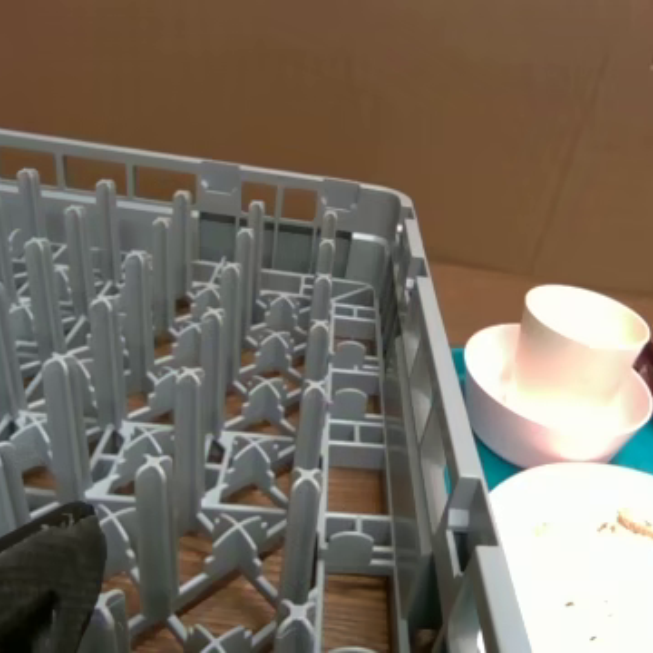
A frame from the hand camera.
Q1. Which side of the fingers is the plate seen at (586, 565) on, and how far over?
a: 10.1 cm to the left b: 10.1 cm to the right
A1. b: 10.1 cm to the right

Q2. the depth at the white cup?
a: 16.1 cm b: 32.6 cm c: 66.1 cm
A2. b: 32.6 cm

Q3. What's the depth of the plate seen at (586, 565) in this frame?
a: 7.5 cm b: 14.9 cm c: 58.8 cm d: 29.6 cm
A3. d: 29.6 cm

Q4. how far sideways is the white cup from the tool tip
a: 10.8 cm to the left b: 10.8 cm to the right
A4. b: 10.8 cm to the right

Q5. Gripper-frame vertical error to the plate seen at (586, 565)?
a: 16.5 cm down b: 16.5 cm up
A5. a: 16.5 cm down

